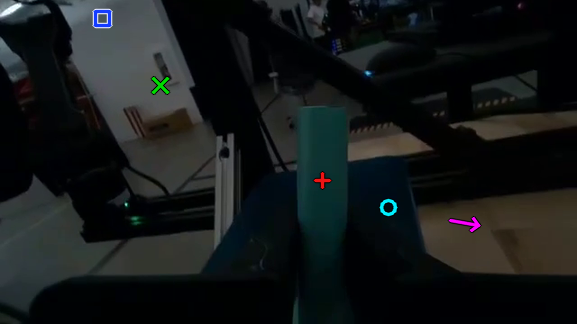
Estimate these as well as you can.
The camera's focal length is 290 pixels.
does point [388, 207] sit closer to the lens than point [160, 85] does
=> Yep
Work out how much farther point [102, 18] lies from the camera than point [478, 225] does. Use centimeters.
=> Roughly 397.9 centimetres
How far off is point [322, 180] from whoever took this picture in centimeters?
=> Roughly 8.5 centimetres
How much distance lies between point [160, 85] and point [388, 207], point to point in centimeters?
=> Roughly 491.6 centimetres
